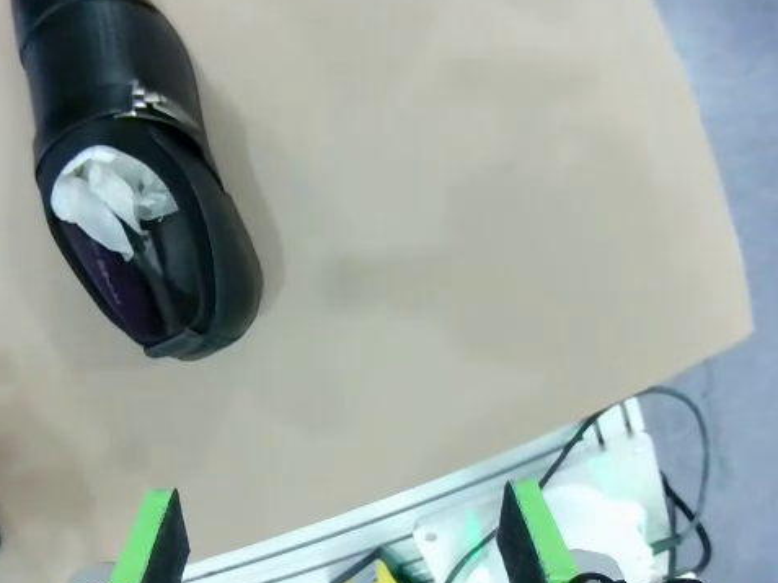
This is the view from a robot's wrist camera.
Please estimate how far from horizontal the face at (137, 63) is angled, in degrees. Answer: 59
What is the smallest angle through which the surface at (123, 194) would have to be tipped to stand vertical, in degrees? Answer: 52
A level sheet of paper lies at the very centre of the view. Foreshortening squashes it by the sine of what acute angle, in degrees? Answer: 78
